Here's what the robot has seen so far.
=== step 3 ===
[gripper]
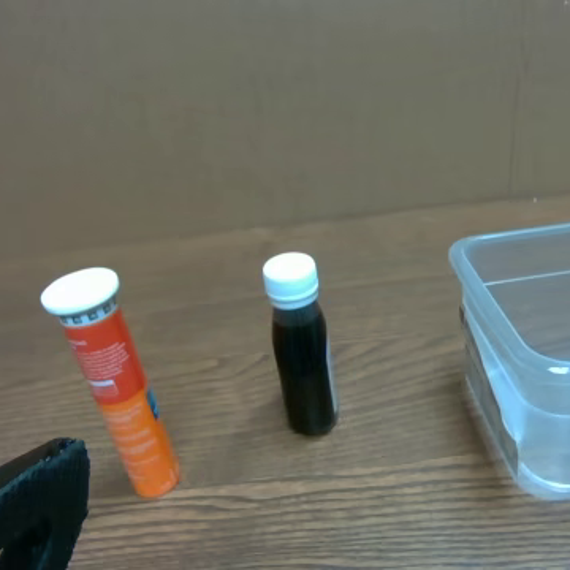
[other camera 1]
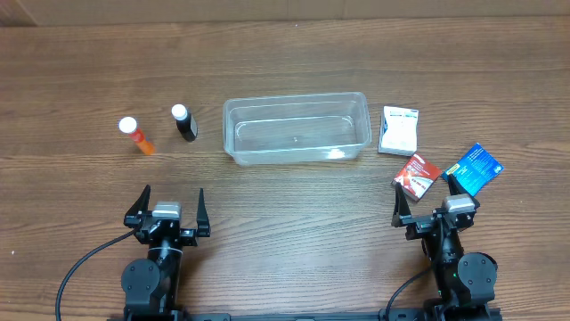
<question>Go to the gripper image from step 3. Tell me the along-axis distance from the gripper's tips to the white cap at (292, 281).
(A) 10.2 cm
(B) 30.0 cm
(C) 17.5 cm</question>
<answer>(C) 17.5 cm</answer>
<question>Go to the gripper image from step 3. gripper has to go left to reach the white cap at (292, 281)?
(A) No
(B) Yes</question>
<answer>(B) Yes</answer>
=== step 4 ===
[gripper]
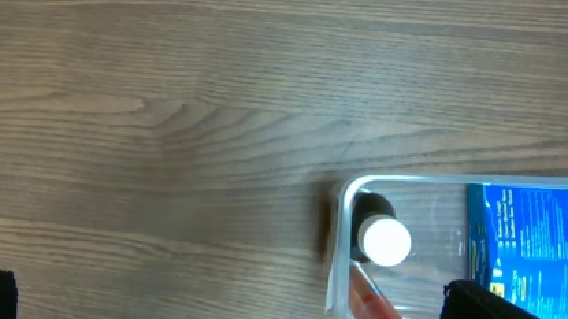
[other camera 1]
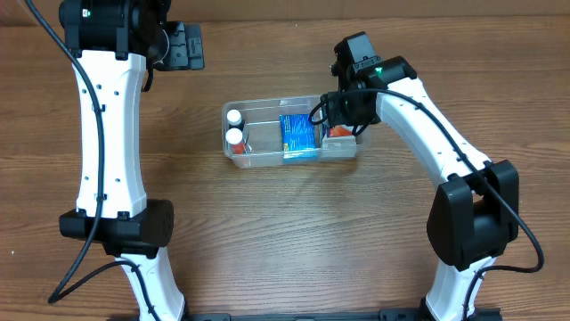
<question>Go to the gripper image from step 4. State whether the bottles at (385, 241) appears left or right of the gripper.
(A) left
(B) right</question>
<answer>(B) right</answer>
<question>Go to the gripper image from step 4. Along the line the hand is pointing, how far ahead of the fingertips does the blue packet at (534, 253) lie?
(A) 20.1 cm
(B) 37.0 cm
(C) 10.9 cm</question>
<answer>(A) 20.1 cm</answer>
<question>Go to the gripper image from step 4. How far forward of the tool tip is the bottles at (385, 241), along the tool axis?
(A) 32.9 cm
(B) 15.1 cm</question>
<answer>(B) 15.1 cm</answer>
